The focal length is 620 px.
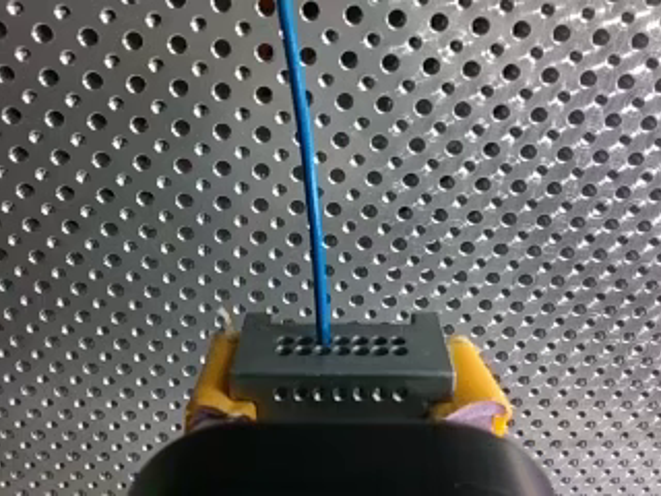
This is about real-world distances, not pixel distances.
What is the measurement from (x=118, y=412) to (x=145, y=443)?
34 millimetres

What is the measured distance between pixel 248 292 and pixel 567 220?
188mm

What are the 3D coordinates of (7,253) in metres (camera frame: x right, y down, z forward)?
(-0.180, 0.003, 0.349)

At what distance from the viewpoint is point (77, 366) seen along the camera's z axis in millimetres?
389

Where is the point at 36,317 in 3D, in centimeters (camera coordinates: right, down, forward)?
(-17.3, 4.1, 36.7)

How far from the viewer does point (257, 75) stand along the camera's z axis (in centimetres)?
30.3

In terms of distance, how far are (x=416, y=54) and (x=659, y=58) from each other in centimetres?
12.2

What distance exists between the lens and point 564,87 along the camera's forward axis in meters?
0.32

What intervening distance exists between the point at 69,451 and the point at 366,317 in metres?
0.23

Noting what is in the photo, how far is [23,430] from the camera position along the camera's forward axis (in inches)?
16.32

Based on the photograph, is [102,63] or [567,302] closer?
[102,63]

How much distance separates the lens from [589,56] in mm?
308

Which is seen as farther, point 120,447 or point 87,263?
point 120,447

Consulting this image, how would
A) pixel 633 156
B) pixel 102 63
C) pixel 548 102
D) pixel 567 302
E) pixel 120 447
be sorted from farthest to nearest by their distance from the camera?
pixel 120 447
pixel 567 302
pixel 633 156
pixel 548 102
pixel 102 63

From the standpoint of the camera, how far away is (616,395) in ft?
1.42

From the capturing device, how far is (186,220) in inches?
13.42

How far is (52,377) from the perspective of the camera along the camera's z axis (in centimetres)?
39.2

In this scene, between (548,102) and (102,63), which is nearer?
(102,63)

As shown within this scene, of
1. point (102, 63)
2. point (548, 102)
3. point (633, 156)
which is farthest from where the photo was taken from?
point (633, 156)

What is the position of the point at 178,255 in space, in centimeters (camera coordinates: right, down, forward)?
(-8.6, 0.4, 35.2)

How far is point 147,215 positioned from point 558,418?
1.024 feet

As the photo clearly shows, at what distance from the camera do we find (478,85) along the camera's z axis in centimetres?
31.2

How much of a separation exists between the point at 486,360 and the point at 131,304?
0.747ft
